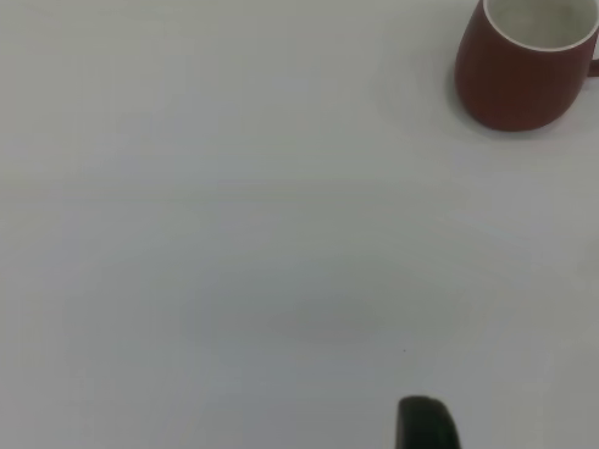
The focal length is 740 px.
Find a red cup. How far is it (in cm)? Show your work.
Location: (525, 62)
Edge pixels: (472, 15), (581, 83)
Size in pixels = sqrt((581 - 472)**2 + (83 - 15)**2) = 128 px
Actual size ~ 8.9 cm
Distance from the camera = focal length * actual size / size in pixels = 740 * 8.9 / 128 = 51.5 cm
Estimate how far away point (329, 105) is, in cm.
57.5
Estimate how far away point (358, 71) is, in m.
0.590
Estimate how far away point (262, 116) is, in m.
0.570
